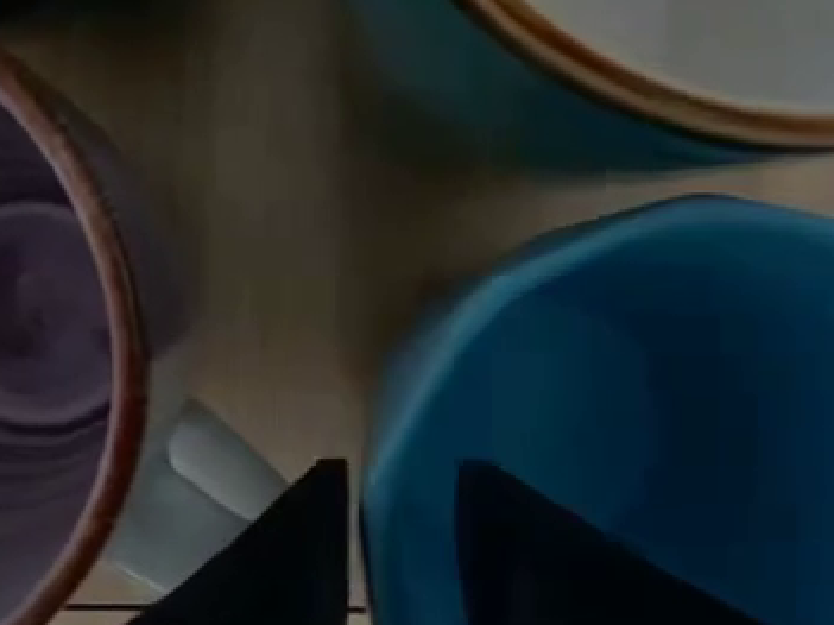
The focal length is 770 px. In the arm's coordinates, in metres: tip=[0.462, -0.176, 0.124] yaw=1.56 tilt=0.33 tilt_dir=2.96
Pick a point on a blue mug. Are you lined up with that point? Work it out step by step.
Blue mug: at (723, 364)
Spot straight below the gripper: (416, 503)
Error right in the image ≈ 0.062 m
Error up in the image ≈ 0.019 m
Image right, in the arm's axes = (cos(yaw), sin(yaw)) = (cos(1.56), sin(1.56)) = (0.011, 1.000)
Image up, in the arm's axes = (-sin(yaw), cos(yaw)) = (-1.000, 0.011)
Move = error right * image right + error up * image up = 0.062 * (0.011, 1.000) + 0.019 * (-1.000, 0.011) = (-0.018, 0.062) m
Target = tip + move = (0.462, -0.176) + (-0.018, 0.062) = (0.444, -0.114) m
Length of the move = sqrt((-0.018)^2 + 0.062^2) = 0.065 m
Lined up (within 0.02 m)? 0.065 >= 0.02, so no
